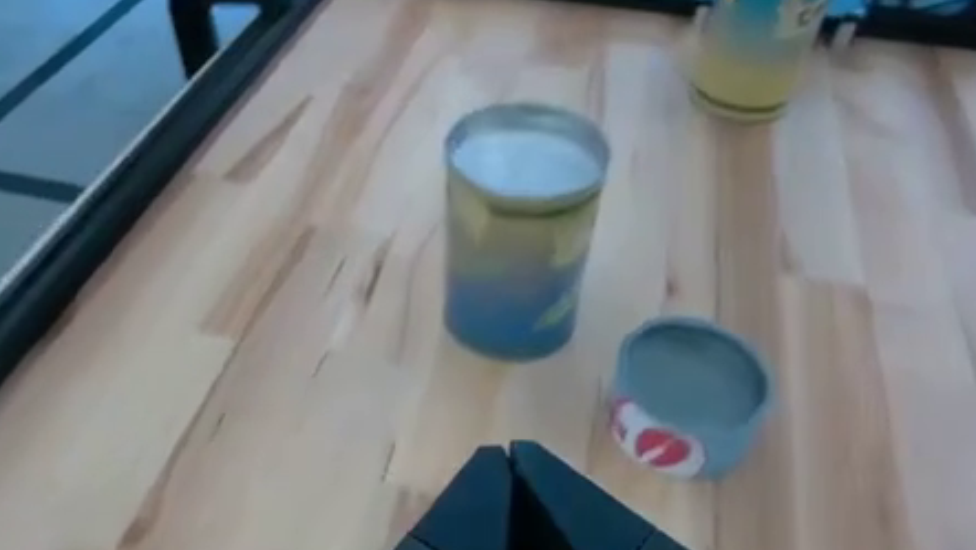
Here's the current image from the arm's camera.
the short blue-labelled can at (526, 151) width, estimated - 6.0 centimetres.
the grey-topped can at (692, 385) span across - 6.2 centimetres.
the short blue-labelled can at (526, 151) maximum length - 11.5 centimetres.
